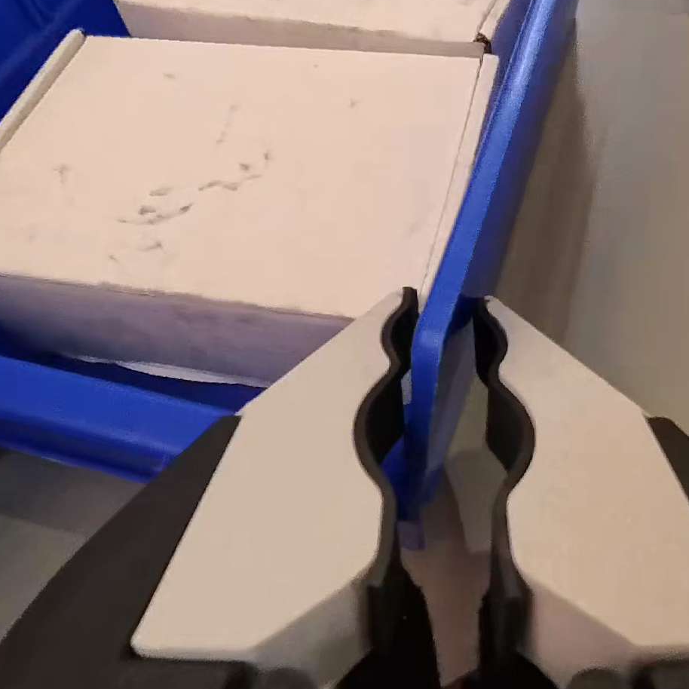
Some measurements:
whats closer to the camera point (406, 488) or point (481, 127)

Point (406, 488)

Depth of point (56, 344) from the viewer (meters)?

Approximately 0.225 m

How far is point (236, 527) from where the picture was taken (meters)?

Approximately 0.080 m

Distance between point (184, 491) and point (481, 127) please
(Unit: meters)

Approximately 0.140 m

For point (681, 396) and point (184, 491), how much farther from the camera is the first (meters)?

Approximately 0.092 m

